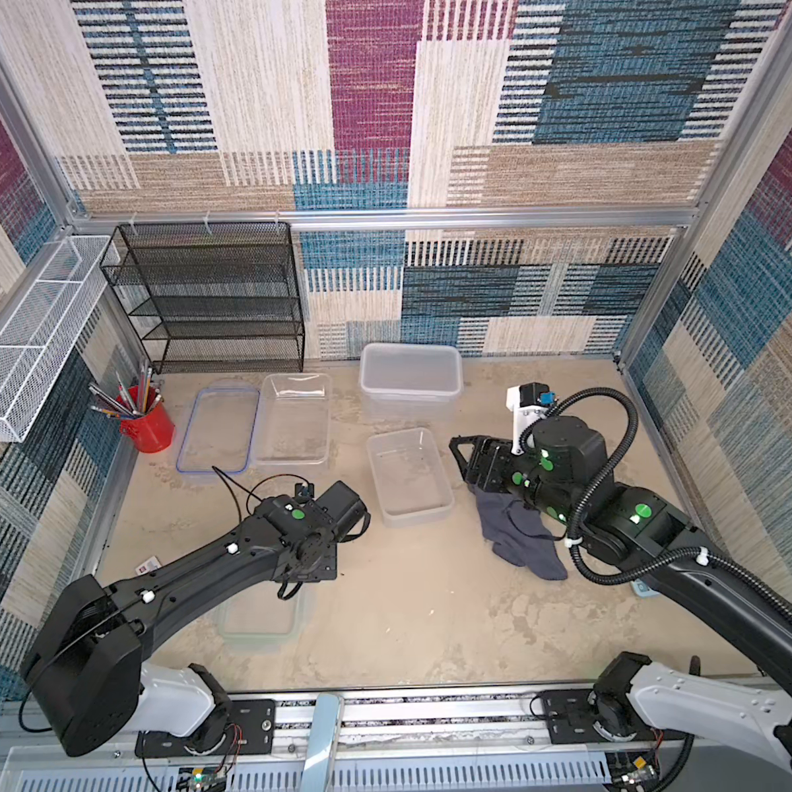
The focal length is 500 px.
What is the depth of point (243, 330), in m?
1.18
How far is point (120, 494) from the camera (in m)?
1.04
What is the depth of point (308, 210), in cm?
96.0
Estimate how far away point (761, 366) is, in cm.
83.9
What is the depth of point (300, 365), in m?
1.11
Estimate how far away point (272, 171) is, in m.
0.90
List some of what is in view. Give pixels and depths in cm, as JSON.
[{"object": "blue-rimmed clear lid", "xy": [220, 430], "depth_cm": 111.4}, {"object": "clear middle lunch box base", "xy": [412, 483], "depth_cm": 101.3}, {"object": "blue-rimmed clear lunch box", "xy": [292, 415], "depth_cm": 113.4}, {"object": "red pencil cup", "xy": [152, 432], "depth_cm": 103.0}, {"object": "pens in red cup", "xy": [147, 392], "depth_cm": 103.2}, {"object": "black mesh shelf rack", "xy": [201, 296], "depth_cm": 111.2}]
